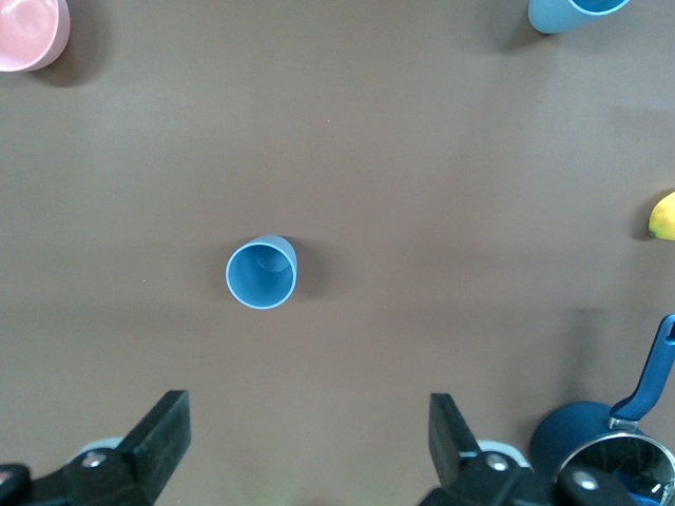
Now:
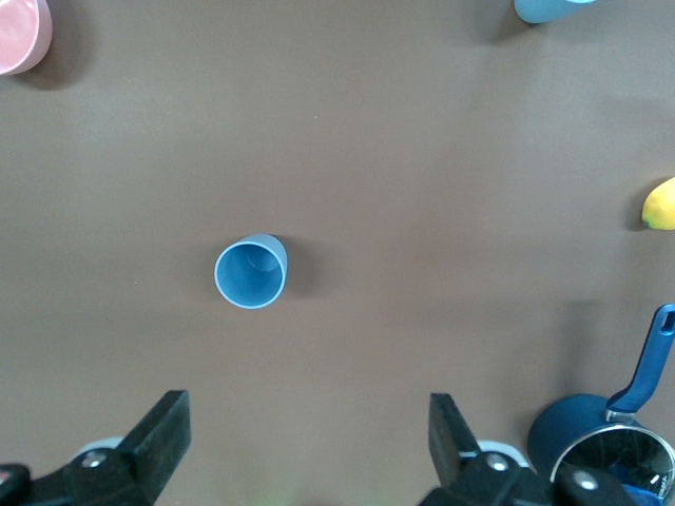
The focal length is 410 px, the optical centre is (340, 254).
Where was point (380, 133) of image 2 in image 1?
[392, 138]
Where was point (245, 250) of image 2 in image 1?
[255, 251]
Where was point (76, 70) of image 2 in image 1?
[92, 68]
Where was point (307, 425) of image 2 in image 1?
[311, 426]
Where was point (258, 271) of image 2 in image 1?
[267, 272]
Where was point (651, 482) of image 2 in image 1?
[652, 490]
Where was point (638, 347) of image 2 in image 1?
[642, 356]
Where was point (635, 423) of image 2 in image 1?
[638, 431]
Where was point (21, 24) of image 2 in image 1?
[39, 22]
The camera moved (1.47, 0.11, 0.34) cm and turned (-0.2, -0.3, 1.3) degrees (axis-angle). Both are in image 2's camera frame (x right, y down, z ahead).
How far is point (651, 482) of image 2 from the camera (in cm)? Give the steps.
Match in image 1: (652, 490)
Lens distortion: small
Without the rotation = (652, 490) rotated by (0.2, 0.3, -1.3) degrees = (660, 482)
Disparity in x = 660 − 651 = 9 px, too small to triangulate
Depth by eye ≈ 55.9 cm
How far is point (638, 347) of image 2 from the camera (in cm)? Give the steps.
Match in image 1: (642, 356)
Lens distortion: small
Without the rotation = (642, 356) rotated by (0.2, 0.3, -1.3) degrees = (647, 348)
Disparity in x = 647 − 638 = 9 px, too small to triangulate
Depth by eye ≈ 59.0 cm
